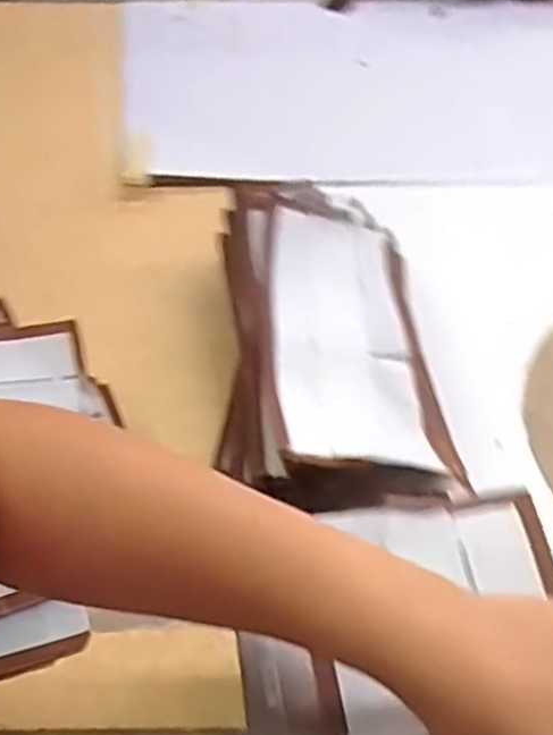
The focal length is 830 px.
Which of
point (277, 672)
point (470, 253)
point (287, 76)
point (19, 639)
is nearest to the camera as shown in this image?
point (277, 672)

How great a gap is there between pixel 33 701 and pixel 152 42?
0.647 m

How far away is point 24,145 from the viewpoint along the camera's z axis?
28.63 inches

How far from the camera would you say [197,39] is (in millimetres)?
864

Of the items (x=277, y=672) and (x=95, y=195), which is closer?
(x=277, y=672)

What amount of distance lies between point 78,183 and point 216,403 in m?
0.248

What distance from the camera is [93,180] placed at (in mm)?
708

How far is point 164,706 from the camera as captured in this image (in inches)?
18.78

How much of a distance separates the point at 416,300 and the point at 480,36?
39.9 centimetres

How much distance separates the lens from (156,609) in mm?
336

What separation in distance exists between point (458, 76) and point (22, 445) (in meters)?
0.749

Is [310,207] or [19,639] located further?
[310,207]

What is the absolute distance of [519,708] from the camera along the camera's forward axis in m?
0.306

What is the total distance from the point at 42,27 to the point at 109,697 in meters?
0.661

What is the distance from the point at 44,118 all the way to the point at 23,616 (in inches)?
18.53

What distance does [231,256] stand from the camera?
24.73 inches

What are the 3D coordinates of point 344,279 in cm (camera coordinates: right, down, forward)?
(4.6, -6.1, 60.0)

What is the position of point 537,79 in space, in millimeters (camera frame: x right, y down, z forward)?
(267, -298, 931)

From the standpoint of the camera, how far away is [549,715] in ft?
1.000

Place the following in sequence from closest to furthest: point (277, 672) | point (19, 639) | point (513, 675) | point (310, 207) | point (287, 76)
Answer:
point (513, 675) → point (277, 672) → point (19, 639) → point (310, 207) → point (287, 76)

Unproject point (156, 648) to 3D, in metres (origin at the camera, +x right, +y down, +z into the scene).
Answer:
(-0.074, 0.174, 0.495)

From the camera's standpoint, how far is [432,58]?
0.922 meters

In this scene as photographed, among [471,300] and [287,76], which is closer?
[471,300]
